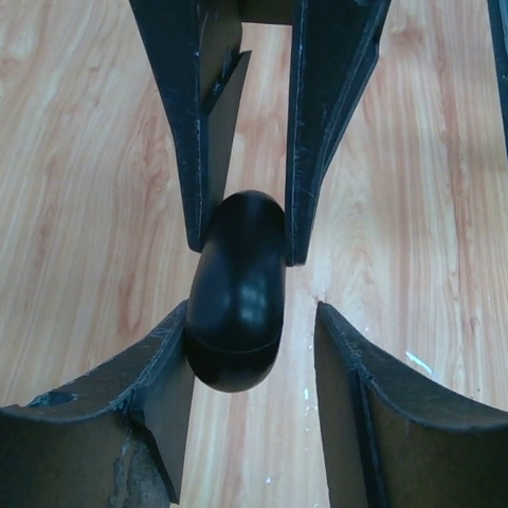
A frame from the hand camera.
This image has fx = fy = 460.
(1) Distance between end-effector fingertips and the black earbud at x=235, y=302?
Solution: 4.2 cm.
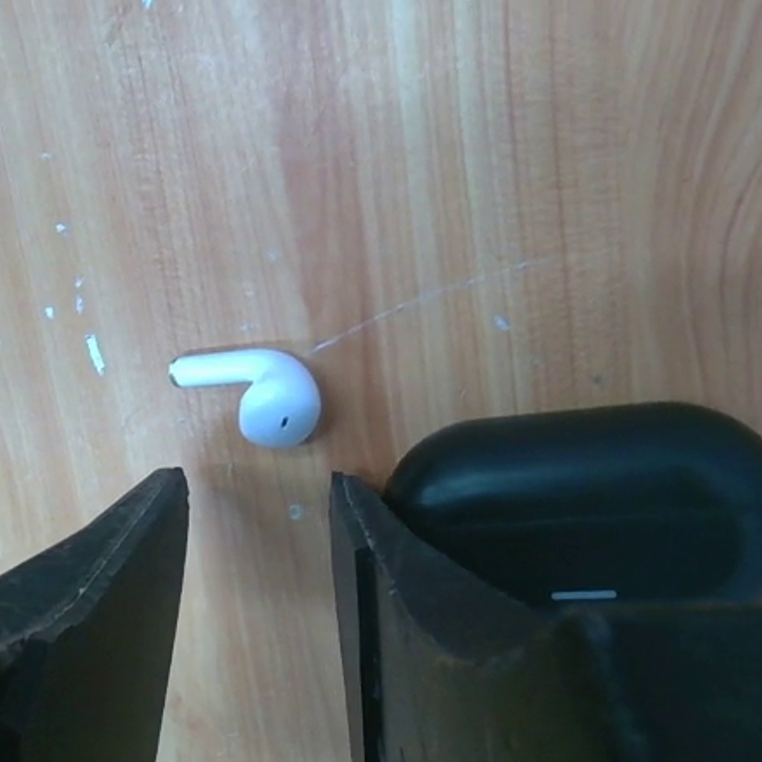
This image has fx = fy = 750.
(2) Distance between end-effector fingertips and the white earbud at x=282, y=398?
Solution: 2.0 cm.
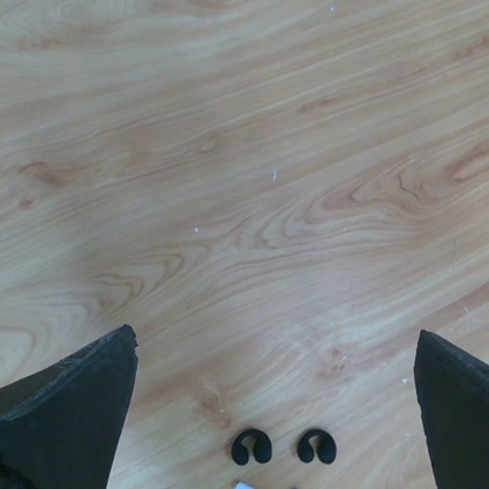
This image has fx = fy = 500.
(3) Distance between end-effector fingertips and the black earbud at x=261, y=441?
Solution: 20.3 cm.
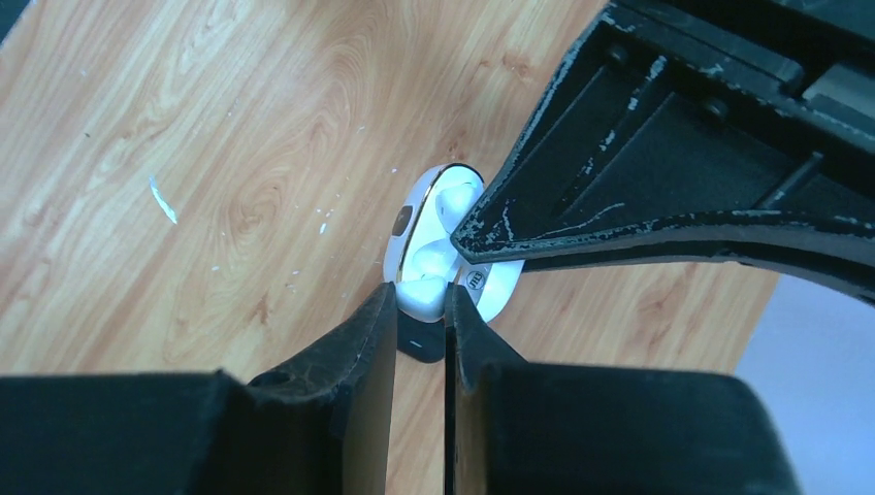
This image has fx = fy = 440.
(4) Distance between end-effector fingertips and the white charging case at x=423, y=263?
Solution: 1.4 cm.
